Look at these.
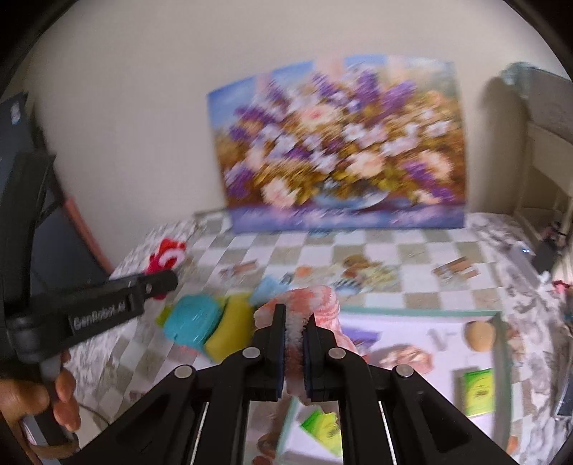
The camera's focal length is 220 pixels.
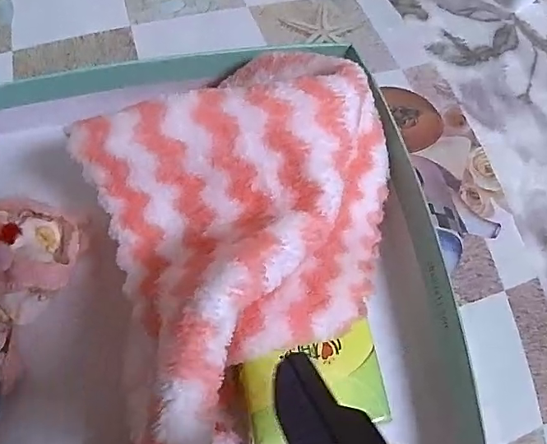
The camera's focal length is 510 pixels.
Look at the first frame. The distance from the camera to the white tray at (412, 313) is 0.272 meters.
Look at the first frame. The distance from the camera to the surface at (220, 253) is 0.533 meters.
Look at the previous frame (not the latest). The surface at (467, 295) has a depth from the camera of 0.279 meters.
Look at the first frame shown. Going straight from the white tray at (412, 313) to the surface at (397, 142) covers 0.329 meters.
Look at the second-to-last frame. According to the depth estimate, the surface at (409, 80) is 0.297 meters from the camera.
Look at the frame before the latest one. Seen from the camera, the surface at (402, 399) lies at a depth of 0.052 meters.
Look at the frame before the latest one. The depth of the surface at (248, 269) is 0.463 meters.
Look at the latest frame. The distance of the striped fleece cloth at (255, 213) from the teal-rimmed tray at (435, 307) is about 0.078 meters.
